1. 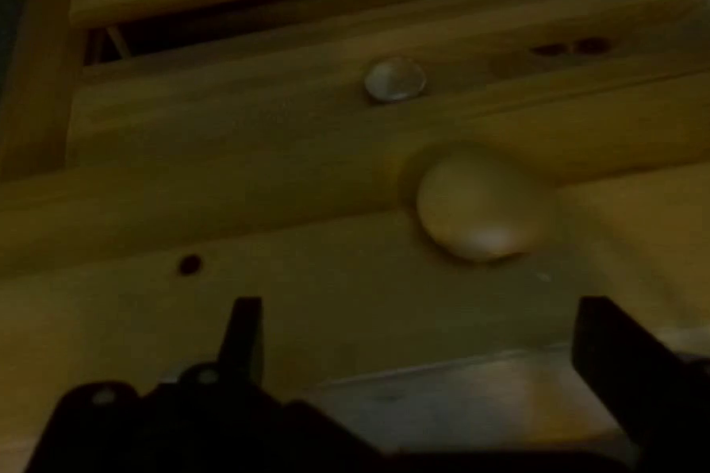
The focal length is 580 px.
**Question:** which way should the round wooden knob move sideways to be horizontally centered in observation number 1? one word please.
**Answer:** left

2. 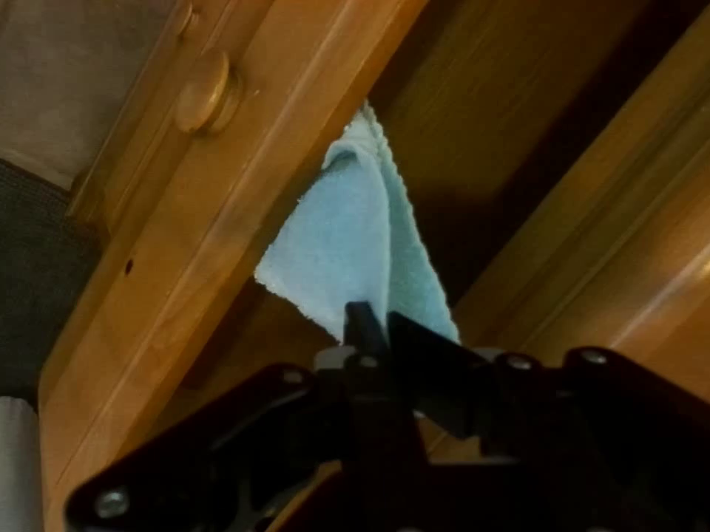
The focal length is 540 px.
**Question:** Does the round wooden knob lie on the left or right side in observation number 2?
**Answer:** left

